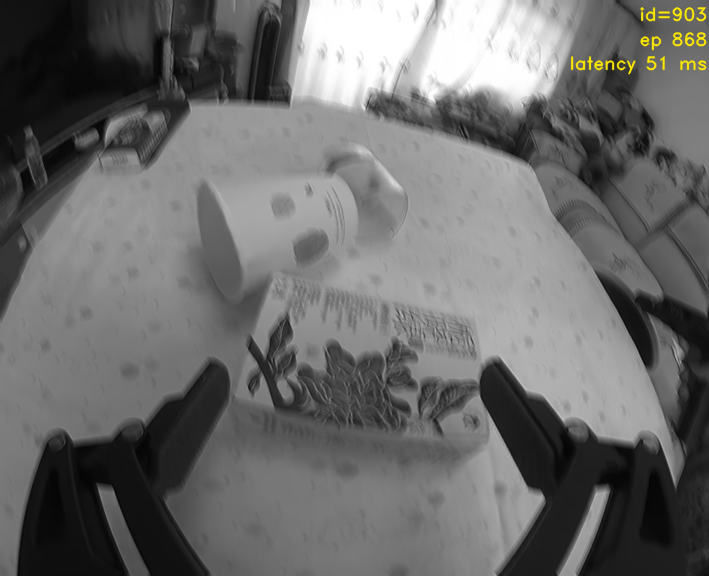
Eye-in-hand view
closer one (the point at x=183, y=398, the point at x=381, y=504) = point at x=183, y=398
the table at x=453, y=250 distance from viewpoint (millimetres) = 257
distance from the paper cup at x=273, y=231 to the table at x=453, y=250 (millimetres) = 167
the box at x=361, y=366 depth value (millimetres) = 133
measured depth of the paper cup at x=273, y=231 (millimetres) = 146
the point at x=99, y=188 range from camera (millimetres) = 207
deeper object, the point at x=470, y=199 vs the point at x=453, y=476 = point at x=470, y=199
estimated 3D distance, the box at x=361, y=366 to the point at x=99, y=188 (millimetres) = 285
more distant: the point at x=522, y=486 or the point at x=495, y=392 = point at x=522, y=486
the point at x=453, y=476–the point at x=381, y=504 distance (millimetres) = 42
